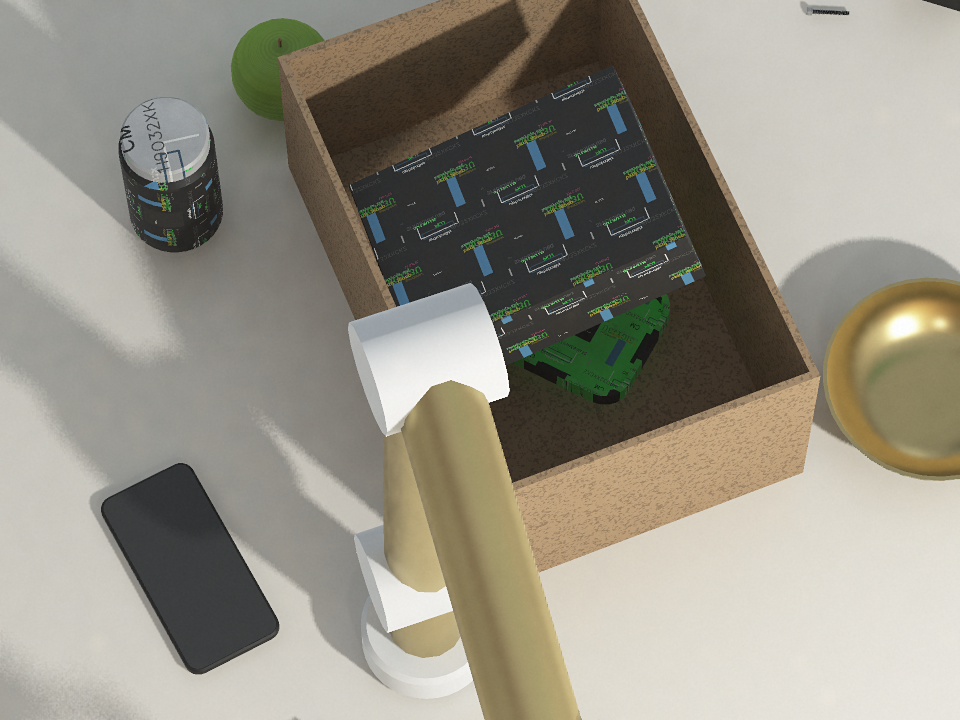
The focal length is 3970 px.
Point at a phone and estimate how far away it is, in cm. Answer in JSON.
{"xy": [190, 568], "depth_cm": 287.9}
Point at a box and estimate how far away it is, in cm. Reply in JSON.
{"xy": [534, 217], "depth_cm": 279.5}
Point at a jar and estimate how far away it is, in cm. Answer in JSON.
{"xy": [170, 174], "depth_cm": 288.3}
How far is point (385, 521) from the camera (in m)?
2.629
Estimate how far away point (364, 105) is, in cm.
297.7
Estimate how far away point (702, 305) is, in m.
2.974
